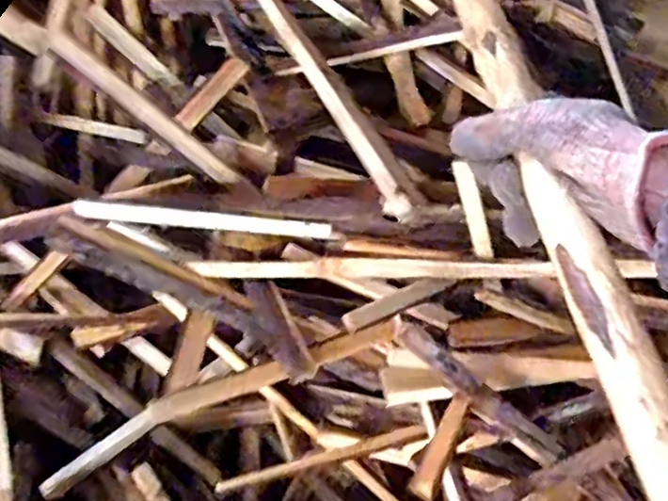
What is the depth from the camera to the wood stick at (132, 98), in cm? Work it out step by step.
Edge pixels: (48, 32), (235, 183)
Real size across the view ≈ 25.6 cm
Size in pixels = √((235 − 48)² + (183 − 32)²) = 240 px
Focal length ≈ 680 px
Distance from the camera = focal length × real size ÷ size in pixels = 680 × 25.6 ÷ 240 = 72.5 cm
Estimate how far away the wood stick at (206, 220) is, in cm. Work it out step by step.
Edge pixels: (73, 207), (334, 231)
Real size across the view ≈ 27.5 cm
Size in pixels = √((334 − 73)² + (231 − 207)²) = 262 px
Distance from the camera = focal length × real size ÷ size in pixels = 680 × 27.5 ÷ 262 = 71.4 cm
